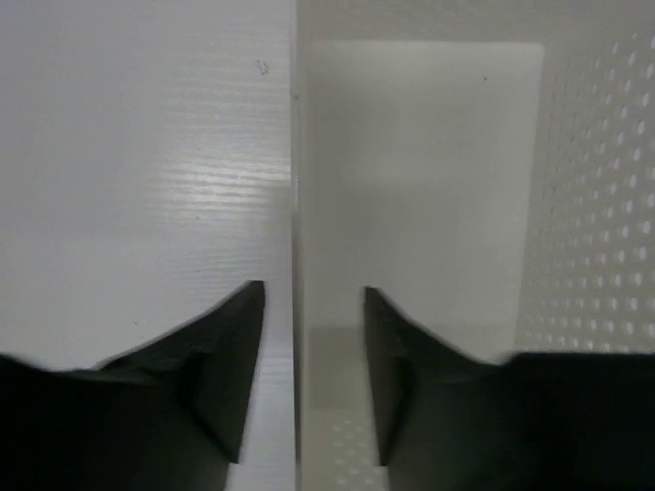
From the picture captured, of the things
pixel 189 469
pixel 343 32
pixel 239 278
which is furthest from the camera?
pixel 239 278

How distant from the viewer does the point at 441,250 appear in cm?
21.2

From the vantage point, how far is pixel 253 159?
20.4 centimetres

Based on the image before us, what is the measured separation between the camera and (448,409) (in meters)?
0.065

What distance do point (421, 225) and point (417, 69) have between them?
7.8cm

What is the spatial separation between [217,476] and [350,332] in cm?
11.6

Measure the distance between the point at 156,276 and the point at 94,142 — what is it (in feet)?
0.244

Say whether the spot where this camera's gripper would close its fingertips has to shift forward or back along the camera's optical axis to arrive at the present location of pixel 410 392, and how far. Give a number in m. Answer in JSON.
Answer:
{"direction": "back", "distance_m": 0.056}

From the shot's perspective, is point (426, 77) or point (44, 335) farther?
point (44, 335)

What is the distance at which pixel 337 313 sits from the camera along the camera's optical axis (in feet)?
0.723

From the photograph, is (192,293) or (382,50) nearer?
(382,50)

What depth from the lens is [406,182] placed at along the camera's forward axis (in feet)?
0.676

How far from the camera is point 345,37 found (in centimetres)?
19.4

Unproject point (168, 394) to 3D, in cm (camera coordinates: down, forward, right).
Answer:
(2.8, 7.8, -3.1)

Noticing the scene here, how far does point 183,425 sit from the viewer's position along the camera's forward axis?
0.087 meters

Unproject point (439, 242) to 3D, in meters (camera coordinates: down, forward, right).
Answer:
(-0.003, 0.212, 0.059)

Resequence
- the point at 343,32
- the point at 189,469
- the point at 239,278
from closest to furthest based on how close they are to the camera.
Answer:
the point at 189,469
the point at 343,32
the point at 239,278

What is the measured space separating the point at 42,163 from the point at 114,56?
6.5 centimetres

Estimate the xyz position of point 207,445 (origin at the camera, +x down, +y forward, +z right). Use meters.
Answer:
(0.051, 0.104, -0.031)

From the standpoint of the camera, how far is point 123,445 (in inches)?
2.45

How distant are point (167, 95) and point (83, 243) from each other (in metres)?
0.090

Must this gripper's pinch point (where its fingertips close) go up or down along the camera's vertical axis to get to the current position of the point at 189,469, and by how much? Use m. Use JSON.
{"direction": "down", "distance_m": 0.034}

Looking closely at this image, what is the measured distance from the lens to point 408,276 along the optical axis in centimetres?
21.5

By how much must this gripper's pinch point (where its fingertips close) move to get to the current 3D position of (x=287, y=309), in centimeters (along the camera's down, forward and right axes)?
(1.6, 7.0, -1.6)

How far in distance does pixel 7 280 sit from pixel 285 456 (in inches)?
7.21

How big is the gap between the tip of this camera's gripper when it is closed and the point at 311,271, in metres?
0.067

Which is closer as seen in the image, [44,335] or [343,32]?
[343,32]
